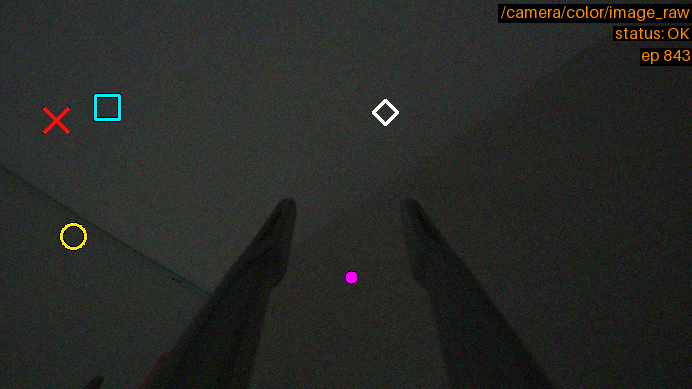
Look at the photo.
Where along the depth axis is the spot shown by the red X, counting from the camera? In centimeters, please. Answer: 69.0
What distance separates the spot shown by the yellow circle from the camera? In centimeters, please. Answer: 85.2
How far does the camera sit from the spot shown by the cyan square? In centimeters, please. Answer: 65.9
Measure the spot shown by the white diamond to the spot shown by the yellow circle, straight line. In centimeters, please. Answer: 109.8
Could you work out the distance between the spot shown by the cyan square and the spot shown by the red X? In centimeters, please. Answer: 19.1
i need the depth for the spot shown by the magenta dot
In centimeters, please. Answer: 34.6
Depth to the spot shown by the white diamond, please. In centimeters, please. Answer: 59.7
